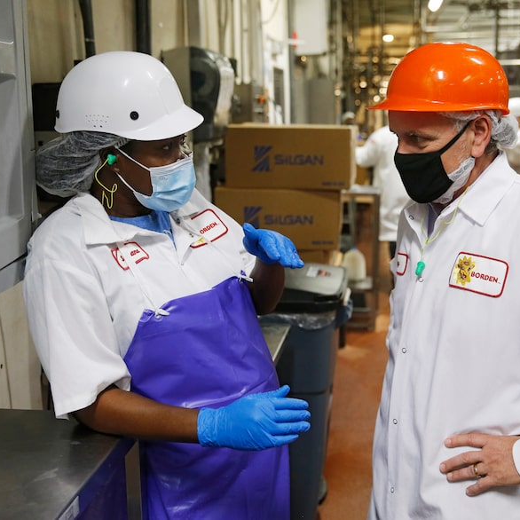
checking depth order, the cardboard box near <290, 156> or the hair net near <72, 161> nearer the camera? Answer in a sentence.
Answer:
Of the cardboard box near <290, 156> and the hair net near <72, 161>, nearest the camera position is the hair net.
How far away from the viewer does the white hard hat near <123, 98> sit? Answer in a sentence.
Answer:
Seen from the camera, the white hard hat near <123, 98> lies at a depth of 1.77 m.
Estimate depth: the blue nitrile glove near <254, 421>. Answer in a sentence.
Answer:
Looking through the camera, the blue nitrile glove near <254, 421> is about 1.69 m away.
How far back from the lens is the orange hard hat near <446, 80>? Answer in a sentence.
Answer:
In camera coordinates, the orange hard hat near <446, 80> has a depth of 1.67 m.
